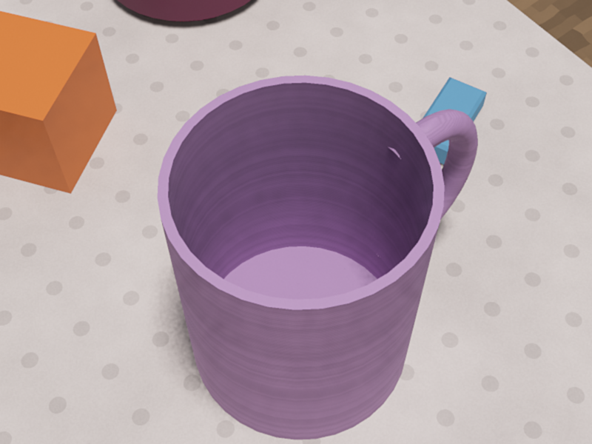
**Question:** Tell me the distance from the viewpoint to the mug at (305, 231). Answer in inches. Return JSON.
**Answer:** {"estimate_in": 13.3}

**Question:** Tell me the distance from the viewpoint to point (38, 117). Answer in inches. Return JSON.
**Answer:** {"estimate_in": 12.8}

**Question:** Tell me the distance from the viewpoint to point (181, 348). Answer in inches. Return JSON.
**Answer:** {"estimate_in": 12.9}

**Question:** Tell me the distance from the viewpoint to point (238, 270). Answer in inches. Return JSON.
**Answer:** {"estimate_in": 13.4}

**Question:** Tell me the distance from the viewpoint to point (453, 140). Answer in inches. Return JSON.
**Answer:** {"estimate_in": 11.3}

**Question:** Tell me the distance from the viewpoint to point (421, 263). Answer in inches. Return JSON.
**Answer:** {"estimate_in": 9.3}

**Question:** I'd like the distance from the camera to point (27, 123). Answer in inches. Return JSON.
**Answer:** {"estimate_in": 13.0}

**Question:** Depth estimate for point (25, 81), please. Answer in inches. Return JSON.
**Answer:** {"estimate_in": 13.2}

